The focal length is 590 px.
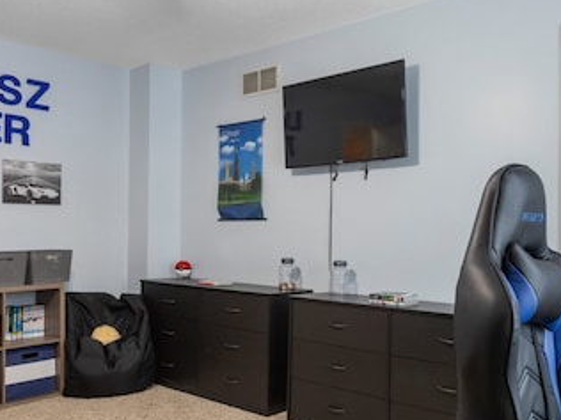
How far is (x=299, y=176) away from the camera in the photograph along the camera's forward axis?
4108mm

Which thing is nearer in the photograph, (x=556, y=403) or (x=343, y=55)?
(x=556, y=403)

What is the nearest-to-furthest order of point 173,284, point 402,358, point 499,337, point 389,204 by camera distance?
point 499,337
point 402,358
point 389,204
point 173,284

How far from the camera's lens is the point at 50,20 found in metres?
3.97

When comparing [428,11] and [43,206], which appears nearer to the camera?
[428,11]

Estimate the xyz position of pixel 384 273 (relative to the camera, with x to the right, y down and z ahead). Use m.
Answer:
(0.65, 0.40, 3.55)

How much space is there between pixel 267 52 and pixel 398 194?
1577mm

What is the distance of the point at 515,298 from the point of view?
118 centimetres

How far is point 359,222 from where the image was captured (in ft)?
12.2

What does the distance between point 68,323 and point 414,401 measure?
260 cm

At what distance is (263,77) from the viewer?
4.37 meters

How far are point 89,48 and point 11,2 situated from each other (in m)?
0.89

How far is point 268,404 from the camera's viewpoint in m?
3.66

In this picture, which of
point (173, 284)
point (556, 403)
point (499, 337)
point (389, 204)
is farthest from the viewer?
point (173, 284)

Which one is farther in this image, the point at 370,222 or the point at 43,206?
the point at 43,206

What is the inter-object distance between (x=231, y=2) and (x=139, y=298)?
2258 millimetres

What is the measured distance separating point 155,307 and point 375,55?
244 centimetres

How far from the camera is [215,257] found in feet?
15.3

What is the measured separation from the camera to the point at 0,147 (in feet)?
14.2

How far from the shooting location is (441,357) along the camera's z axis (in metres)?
2.82

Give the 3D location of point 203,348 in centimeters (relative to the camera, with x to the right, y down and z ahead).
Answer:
(-53, 98, 410)

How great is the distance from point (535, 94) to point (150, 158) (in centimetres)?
298

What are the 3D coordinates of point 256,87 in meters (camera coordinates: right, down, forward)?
(-0.16, -0.89, 4.40)
